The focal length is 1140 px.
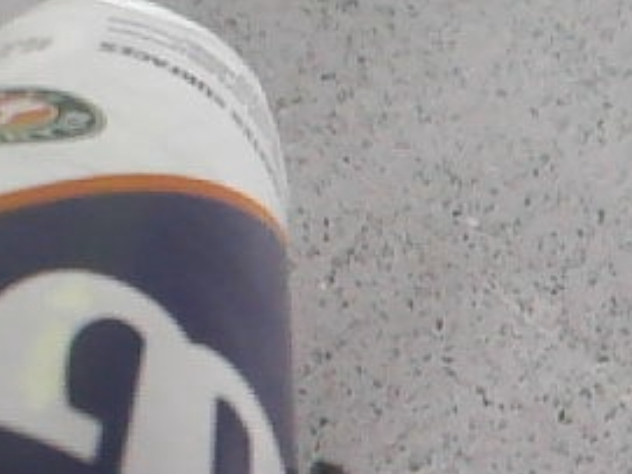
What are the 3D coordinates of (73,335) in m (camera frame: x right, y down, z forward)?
(-0.021, 0.009, 0.099)

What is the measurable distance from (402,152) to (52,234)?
245 mm

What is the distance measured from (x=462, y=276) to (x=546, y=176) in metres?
0.04

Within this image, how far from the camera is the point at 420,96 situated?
0.36 meters

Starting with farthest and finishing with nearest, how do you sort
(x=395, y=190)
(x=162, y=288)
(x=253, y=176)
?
1. (x=395, y=190)
2. (x=253, y=176)
3. (x=162, y=288)

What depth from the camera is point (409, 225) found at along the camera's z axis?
13.49 inches

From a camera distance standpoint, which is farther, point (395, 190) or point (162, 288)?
point (395, 190)

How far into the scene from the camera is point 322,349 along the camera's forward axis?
327mm

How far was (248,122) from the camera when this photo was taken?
0.601ft

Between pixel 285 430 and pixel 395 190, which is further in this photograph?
pixel 395 190

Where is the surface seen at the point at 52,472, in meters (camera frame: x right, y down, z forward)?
(-0.020, 0.018, 0.085)

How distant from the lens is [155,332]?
10.7cm

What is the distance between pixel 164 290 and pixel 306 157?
0.766 feet

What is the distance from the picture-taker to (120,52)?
17.2 cm

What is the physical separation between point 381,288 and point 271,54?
0.261ft

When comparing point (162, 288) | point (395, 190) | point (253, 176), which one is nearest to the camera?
point (162, 288)

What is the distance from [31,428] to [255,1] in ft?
0.93

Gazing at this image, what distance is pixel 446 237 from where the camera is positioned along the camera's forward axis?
343 mm

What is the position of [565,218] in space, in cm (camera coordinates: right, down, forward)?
(7.5, -0.5, 35.2)

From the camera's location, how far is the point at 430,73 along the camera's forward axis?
0.36 metres

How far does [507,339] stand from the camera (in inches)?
13.26

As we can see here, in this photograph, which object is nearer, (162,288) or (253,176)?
(162,288)

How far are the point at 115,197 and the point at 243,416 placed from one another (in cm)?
3.0
